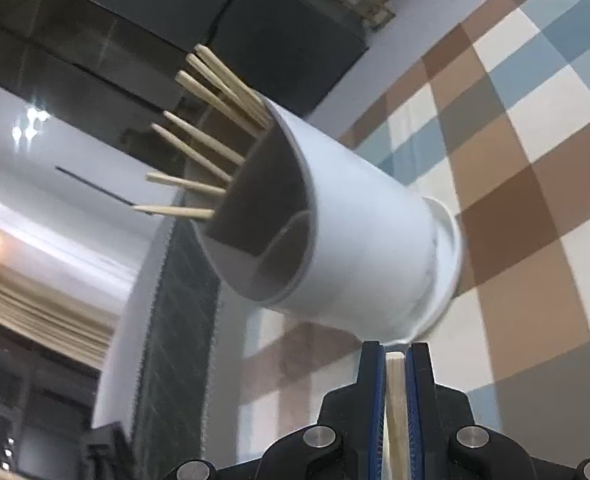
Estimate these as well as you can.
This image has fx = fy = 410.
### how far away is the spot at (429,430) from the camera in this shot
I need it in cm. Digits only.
7.4

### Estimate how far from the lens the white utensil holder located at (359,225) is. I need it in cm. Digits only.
21.5

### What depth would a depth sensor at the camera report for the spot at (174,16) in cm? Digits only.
157.6

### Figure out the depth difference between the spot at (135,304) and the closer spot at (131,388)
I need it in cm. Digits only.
48.8

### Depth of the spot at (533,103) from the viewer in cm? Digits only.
24.6

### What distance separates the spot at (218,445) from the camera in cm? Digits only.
82.1

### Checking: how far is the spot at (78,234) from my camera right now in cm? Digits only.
259.8

